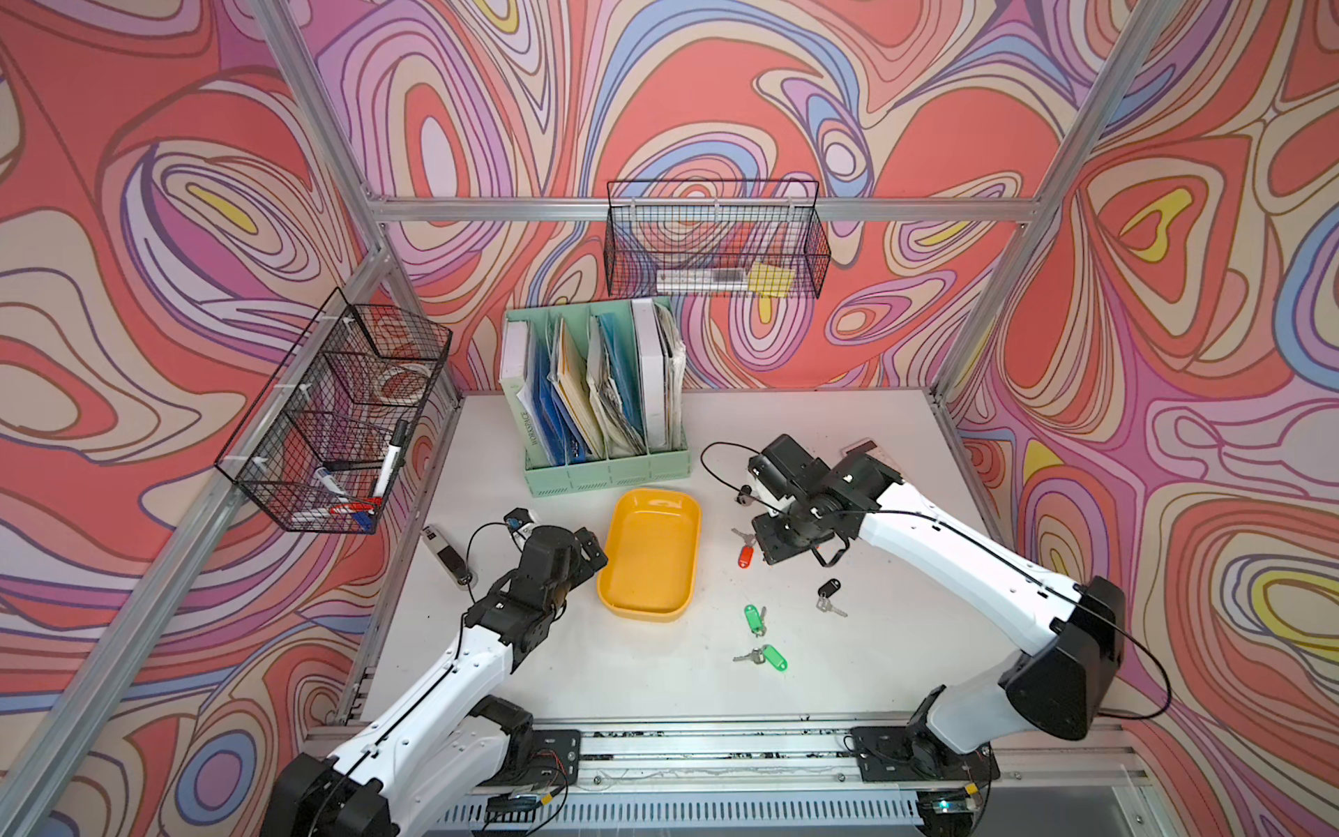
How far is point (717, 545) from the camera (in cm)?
97.8
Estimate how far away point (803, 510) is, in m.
0.573
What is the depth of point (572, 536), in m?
0.678
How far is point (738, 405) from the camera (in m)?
1.249
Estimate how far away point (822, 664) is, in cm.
84.0
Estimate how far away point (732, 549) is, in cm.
97.8
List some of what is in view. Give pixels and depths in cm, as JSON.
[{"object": "key with green square-ish tag", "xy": [768, 652], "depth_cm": 84.7}, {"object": "key with long green tag", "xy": [756, 619], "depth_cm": 88.9}]
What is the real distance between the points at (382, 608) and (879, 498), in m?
0.905
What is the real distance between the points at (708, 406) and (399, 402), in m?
0.674
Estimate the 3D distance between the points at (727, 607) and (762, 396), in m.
0.547
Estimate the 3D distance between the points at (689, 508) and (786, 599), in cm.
23.5
